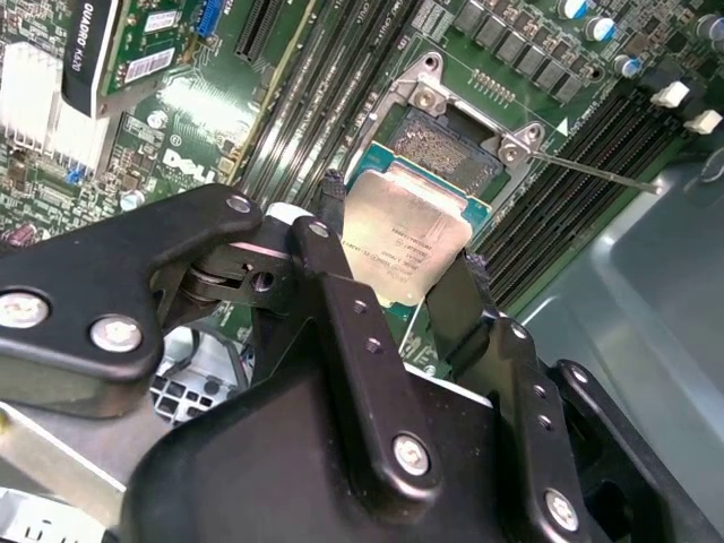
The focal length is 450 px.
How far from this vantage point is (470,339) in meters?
0.128

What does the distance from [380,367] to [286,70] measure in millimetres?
155

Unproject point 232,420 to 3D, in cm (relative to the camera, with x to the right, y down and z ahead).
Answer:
(-1.7, 2.0, 6.0)

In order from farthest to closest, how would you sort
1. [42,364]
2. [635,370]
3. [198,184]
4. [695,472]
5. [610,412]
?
[198,184]
[635,370]
[695,472]
[610,412]
[42,364]

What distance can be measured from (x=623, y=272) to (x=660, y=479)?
5.50 inches

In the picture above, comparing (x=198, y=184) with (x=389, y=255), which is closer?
(x=389, y=255)

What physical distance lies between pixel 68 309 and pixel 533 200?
0.199 m

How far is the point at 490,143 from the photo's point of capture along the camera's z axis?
200 millimetres

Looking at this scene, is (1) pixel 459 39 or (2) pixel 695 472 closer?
(2) pixel 695 472

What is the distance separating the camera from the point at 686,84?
0.180 m

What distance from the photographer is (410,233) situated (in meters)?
0.144

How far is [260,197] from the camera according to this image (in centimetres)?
21.8

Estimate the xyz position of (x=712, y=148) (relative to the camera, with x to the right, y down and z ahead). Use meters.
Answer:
(0.150, -0.052, 0.189)

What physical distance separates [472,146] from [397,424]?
16.5 cm

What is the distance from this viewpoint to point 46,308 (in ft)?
0.193

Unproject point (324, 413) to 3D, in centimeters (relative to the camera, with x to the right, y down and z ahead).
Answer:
(-0.6, 2.2, 6.9)

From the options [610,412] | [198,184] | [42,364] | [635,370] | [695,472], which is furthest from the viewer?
[198,184]

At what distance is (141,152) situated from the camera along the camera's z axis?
0.692 ft

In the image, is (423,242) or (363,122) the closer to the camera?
(423,242)

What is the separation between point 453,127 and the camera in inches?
7.79

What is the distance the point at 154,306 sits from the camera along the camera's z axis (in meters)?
0.069

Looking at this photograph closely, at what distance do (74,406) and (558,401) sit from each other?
87 mm

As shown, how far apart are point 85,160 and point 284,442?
0.202m
